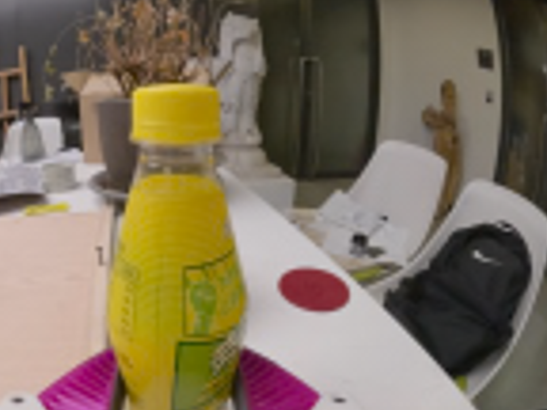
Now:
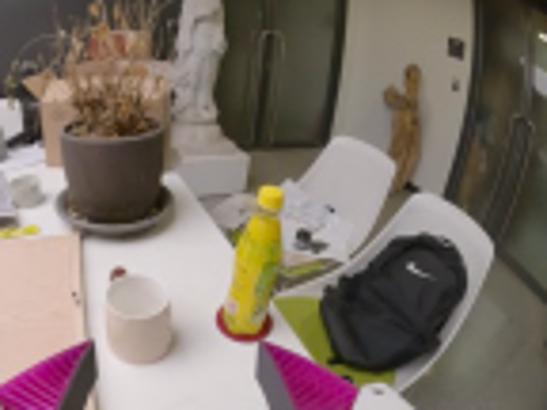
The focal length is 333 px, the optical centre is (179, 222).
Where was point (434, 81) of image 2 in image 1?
[469, 95]
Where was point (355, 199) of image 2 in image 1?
[408, 203]
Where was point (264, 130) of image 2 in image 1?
[308, 160]
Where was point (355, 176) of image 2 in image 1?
[406, 180]
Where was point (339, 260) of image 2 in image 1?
[399, 263]
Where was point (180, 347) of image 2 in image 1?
hidden
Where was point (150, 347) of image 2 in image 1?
hidden
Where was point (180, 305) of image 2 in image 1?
hidden
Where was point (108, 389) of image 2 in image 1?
hidden
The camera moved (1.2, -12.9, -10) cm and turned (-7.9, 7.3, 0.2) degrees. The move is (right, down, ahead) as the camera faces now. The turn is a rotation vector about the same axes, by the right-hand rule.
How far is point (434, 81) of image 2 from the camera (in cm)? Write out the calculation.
In image 1: (469, 95)
Lens distortion: too large to triangulate
Depth by eye: about 233.6 cm
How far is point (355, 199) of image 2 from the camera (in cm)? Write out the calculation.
In image 1: (408, 203)
Lens distortion: too large to triangulate
Depth by eye: about 122.6 cm
